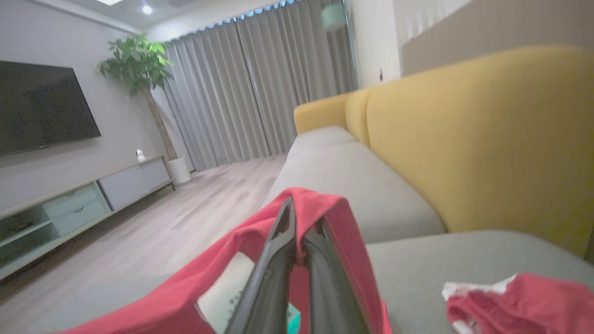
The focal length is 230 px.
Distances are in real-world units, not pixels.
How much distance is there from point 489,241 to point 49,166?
2921 millimetres

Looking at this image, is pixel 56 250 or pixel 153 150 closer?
pixel 56 250

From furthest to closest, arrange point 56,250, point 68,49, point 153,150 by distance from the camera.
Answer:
point 153,150, point 68,49, point 56,250

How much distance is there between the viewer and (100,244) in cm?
184.5

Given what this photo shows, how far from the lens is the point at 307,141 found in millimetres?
2033

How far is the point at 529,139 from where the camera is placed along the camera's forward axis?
1.394 ft

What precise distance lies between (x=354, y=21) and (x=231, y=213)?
8.635ft

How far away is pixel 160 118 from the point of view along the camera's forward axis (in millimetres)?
3148

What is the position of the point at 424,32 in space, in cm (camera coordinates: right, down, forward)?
(65.2, -78.8, 114.8)

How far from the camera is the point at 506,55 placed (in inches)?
17.76

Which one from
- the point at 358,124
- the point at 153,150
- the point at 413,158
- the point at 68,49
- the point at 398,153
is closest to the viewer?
the point at 413,158

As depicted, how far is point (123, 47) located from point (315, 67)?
2.44 metres

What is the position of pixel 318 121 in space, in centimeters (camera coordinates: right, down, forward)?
(24.6, -77.0, 274.9)

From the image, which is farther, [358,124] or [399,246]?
[358,124]

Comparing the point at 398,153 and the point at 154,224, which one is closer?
the point at 398,153

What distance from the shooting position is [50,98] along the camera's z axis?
75.36 inches

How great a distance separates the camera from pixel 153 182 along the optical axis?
265.3 cm

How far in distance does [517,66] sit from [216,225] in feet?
5.50

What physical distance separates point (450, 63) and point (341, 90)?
2.59 meters

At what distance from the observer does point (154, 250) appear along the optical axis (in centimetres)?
150.2

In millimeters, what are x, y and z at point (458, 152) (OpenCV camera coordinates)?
(360, -73, 504)

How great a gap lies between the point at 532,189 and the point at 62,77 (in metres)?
3.32

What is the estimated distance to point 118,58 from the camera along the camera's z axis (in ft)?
8.71
